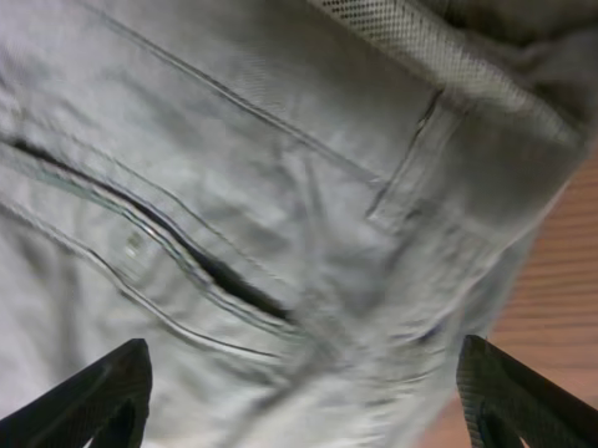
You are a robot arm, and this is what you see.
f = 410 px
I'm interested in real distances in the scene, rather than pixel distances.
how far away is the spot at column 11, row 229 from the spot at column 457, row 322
8.2 in
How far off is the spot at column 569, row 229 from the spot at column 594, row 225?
0.4 in
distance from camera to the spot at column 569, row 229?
6.4 in
